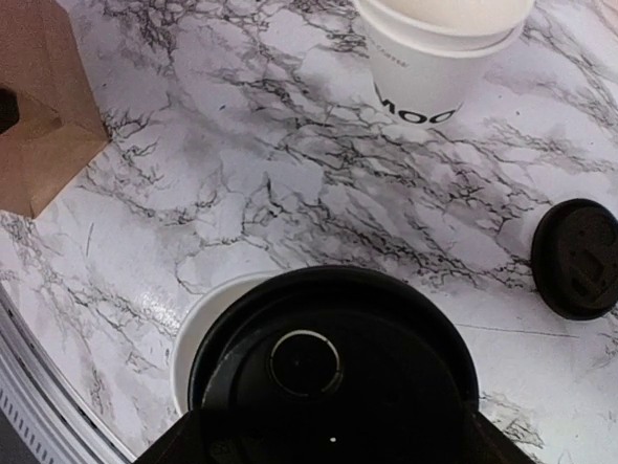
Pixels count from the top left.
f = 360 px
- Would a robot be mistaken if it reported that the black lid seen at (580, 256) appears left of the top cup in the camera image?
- Yes
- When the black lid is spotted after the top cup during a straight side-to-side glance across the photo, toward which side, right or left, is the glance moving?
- Right
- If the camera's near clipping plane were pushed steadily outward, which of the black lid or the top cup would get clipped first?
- The top cup
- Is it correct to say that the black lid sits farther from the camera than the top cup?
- Yes
